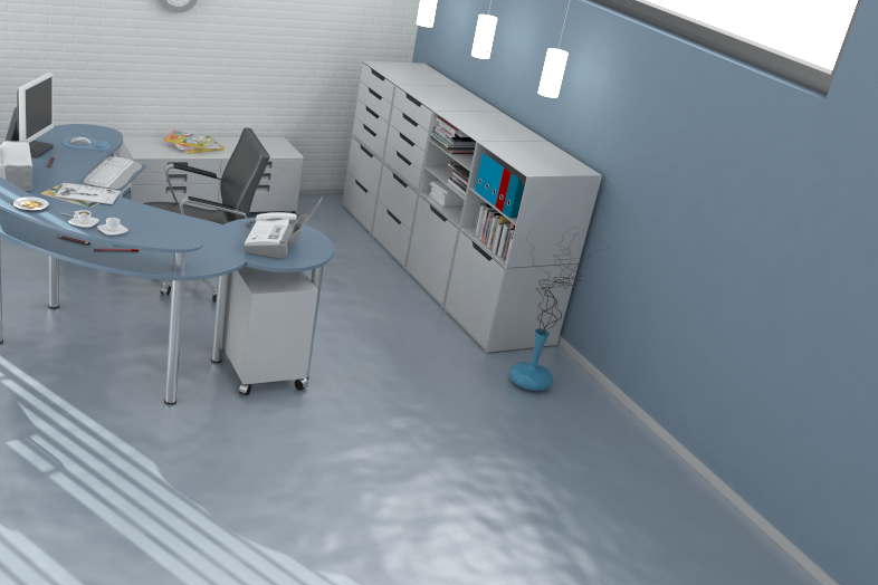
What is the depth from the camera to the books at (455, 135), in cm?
638.7
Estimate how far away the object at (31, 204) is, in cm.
473.6
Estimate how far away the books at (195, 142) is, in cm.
702.2
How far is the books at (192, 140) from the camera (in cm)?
700.3
